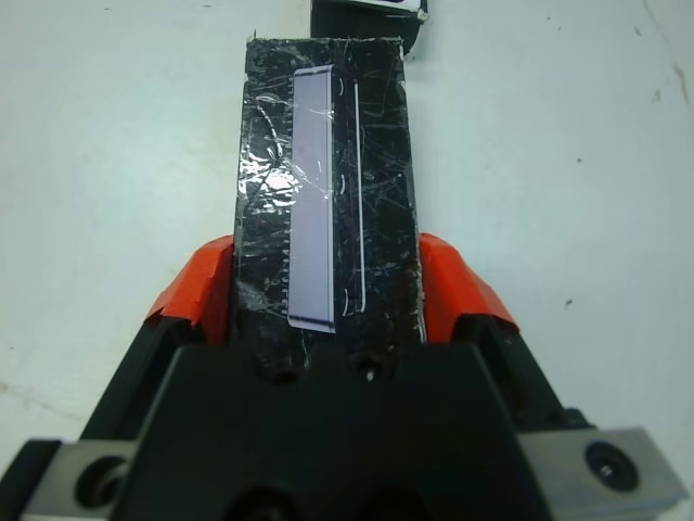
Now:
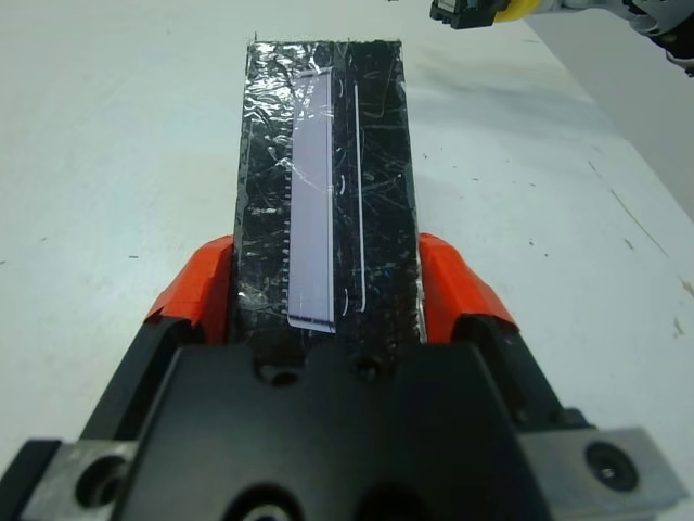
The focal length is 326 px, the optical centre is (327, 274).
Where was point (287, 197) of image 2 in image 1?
moved
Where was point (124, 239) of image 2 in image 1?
out of view
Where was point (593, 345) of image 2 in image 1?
[584, 90]
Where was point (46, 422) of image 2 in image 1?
[174, 103]
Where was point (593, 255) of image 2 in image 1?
[607, 29]
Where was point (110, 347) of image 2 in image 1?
[208, 60]
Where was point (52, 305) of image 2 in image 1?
[159, 31]
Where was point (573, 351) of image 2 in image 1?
[565, 92]
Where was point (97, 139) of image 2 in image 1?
out of view
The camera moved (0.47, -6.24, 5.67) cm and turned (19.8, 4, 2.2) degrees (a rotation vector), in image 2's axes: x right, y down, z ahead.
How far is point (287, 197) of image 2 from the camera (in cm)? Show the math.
In image 1: it moved, so can't triangulate
Estimated depth: about 10.8 cm
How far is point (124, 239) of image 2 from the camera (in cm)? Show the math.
In image 1: out of view, so can't triangulate
Estimated depth: about 12.9 cm
